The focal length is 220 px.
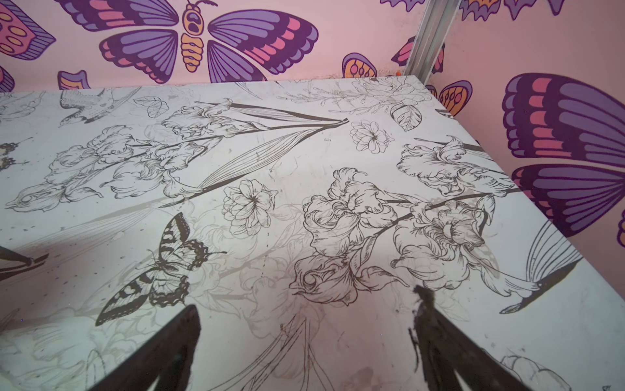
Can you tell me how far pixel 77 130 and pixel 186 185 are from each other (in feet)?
0.61

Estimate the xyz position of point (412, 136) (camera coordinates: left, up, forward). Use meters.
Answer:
(-0.141, 0.068, 0.292)

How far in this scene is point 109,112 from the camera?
1.001ft

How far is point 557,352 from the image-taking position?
151 millimetres

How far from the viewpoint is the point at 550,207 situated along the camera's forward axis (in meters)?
0.24

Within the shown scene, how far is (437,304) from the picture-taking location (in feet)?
0.55

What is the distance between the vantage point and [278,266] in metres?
0.18

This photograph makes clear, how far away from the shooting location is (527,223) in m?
0.21

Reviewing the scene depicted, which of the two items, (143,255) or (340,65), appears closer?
(143,255)

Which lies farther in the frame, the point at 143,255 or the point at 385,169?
the point at 385,169

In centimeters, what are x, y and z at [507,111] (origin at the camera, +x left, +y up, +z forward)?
(-25.9, 9.5, 28.3)

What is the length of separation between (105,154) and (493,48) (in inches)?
19.88

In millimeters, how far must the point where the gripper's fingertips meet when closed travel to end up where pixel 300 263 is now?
89

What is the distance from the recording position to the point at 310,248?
19.2cm

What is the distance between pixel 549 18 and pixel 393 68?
22.3cm

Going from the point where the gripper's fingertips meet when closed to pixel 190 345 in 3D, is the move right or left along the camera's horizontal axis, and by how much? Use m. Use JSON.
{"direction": "left", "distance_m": 0.048}

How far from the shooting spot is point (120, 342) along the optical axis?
14.7cm

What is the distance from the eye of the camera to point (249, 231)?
0.20m

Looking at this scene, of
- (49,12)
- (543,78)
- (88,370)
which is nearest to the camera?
(88,370)

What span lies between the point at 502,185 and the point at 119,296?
14.72 inches

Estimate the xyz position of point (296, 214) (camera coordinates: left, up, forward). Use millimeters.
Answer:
(10, -20, 213)

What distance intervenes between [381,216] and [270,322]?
0.13 meters

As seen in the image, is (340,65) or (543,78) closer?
(543,78)

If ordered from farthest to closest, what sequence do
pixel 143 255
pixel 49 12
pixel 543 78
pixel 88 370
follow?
pixel 49 12
pixel 543 78
pixel 143 255
pixel 88 370

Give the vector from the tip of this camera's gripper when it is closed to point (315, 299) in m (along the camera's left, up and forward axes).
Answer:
(-0.006, -0.026, 0.072)

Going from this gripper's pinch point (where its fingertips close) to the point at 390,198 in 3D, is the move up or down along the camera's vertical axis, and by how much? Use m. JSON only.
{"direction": "up", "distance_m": 0.044}
